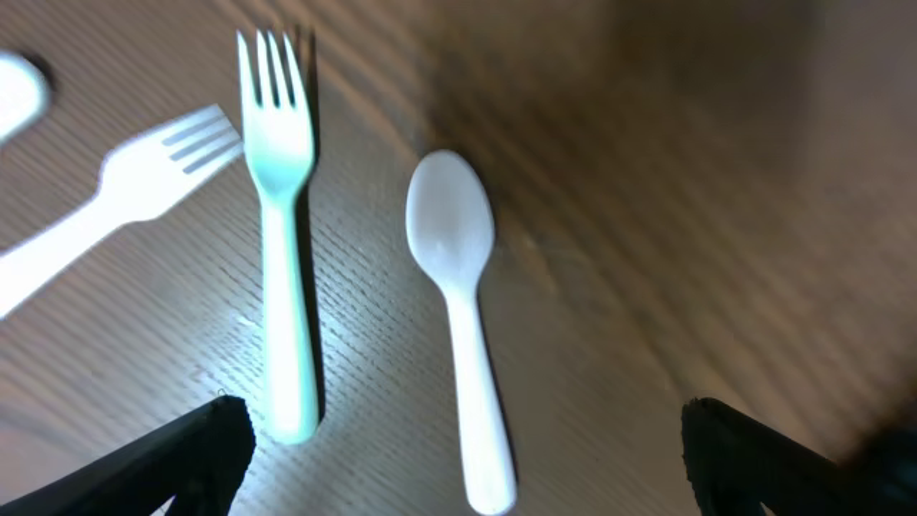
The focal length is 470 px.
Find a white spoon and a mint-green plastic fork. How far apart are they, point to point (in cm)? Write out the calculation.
White spoon: pixel (450, 220), depth ≈ 18.4 cm
Mint-green plastic fork: pixel (278, 136), depth ≈ 17.4 cm
Gap across the image ≈ 7.1 cm
Depth gap = 18.4 - 17.4 = 1.0 cm
Total distance = √(gap across the image² + depth gap²) = √(7.1² + 1.0²) = 7.2 cm
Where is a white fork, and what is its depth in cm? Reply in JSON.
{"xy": [158, 166], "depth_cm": 17.4}
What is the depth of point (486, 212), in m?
0.184
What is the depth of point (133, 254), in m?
0.184
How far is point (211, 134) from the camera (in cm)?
17.5
